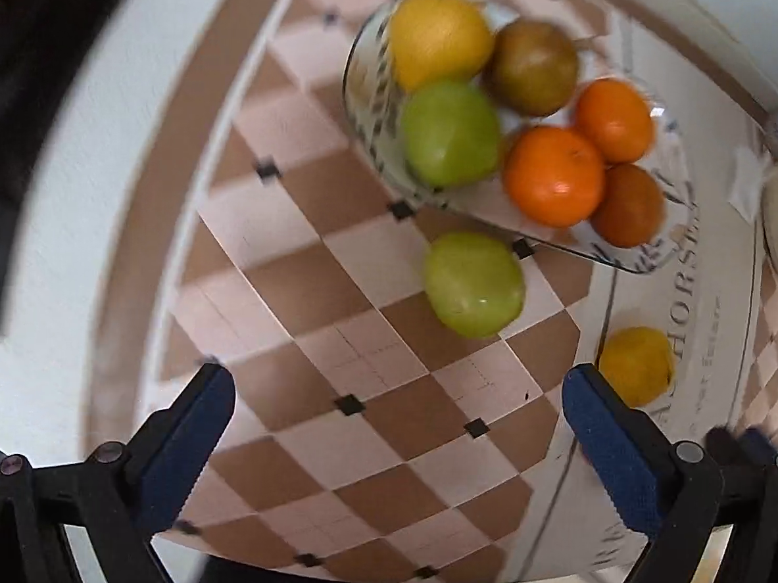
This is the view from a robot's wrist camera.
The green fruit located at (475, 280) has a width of 5.2 cm.
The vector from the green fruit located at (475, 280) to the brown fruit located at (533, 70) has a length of 12.2 cm.
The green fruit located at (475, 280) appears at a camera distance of 20.0 cm.
